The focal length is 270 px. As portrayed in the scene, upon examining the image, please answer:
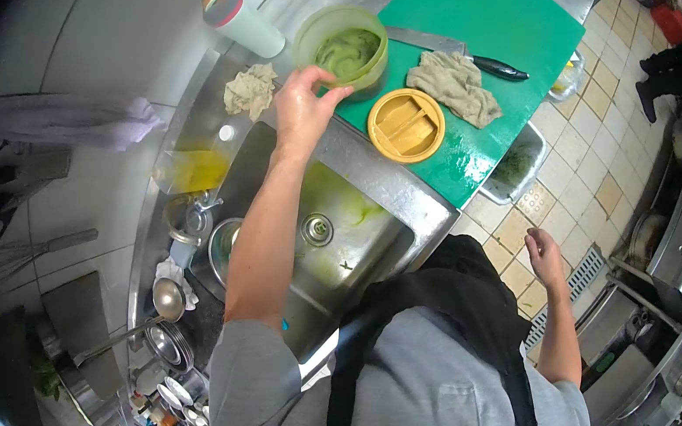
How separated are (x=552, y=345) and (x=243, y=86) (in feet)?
2.731

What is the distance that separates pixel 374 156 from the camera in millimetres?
544

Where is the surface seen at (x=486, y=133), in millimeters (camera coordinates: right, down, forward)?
(271, -155, 441)

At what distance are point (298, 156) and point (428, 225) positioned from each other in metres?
0.318

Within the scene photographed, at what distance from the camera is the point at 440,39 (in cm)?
43.4

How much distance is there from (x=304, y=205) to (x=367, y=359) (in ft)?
2.551

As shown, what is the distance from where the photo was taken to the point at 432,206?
0.526 meters

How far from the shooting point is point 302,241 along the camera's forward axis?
998 millimetres

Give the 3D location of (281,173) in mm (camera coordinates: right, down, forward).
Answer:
(-74, -50, 330)

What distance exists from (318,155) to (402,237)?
43.3 centimetres

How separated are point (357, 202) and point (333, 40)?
0.585 meters

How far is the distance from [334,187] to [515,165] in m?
0.651

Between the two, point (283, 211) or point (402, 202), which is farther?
point (402, 202)

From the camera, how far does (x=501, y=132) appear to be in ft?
1.423

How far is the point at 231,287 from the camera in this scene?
303 mm

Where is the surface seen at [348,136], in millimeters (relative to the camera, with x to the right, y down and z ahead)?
(15, -161, 554)

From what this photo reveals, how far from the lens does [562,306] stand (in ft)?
1.160

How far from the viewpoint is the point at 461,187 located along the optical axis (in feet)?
1.553

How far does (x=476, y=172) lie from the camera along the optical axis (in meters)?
0.460

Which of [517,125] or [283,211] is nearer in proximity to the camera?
[283,211]
